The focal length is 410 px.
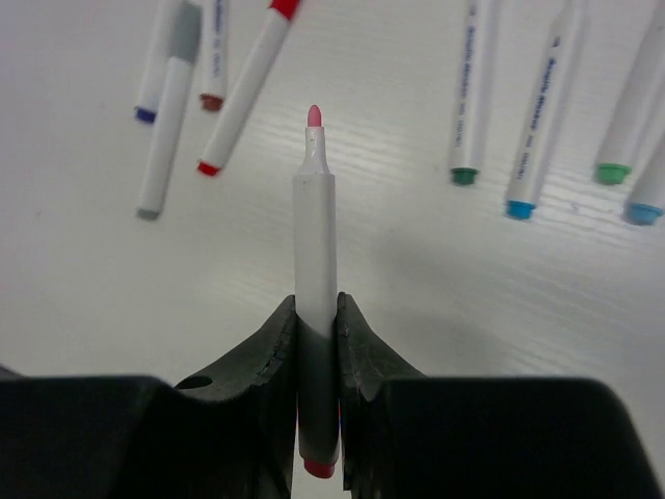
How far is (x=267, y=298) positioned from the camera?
0.23 meters

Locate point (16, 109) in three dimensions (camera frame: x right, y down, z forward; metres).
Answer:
(-0.206, -0.092, 0.263)

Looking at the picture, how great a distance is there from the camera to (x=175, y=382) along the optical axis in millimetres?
246

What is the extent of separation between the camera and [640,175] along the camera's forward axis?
7.08 inches

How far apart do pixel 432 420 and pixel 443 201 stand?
18.2 centimetres

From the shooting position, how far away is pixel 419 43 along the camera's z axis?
0.662 ft

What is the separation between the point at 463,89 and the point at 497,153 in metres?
0.03

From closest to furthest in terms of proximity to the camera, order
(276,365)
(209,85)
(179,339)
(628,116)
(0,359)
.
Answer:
1. (276,365)
2. (628,116)
3. (209,85)
4. (179,339)
5. (0,359)

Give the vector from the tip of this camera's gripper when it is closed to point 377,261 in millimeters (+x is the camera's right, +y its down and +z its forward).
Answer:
(28, -15, 64)

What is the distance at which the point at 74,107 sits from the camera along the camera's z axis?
252 millimetres

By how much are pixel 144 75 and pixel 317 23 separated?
10.2cm

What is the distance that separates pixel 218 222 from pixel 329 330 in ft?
0.45

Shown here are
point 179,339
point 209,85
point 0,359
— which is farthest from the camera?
point 0,359

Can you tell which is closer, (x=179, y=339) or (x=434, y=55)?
(x=434, y=55)

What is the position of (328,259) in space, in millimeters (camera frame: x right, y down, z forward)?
(-2, 2, 121)

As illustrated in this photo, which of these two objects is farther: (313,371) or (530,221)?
(530,221)

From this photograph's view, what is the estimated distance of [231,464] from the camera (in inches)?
2.22

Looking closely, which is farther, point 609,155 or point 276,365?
point 609,155

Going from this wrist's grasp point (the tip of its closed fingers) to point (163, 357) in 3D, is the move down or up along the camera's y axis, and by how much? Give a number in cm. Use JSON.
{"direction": "down", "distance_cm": 4.4}

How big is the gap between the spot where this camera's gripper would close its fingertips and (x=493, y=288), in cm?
9.8

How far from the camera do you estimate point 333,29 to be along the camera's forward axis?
21.2 centimetres

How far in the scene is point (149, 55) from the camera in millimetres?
232

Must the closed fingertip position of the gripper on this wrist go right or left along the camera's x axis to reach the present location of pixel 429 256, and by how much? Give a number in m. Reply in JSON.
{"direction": "right", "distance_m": 0.053}

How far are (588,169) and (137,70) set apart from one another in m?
0.25

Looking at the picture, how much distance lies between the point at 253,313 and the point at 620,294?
184 mm

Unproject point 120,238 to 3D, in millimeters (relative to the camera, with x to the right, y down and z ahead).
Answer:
(-131, -9, 250)

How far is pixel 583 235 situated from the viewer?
18.9 cm
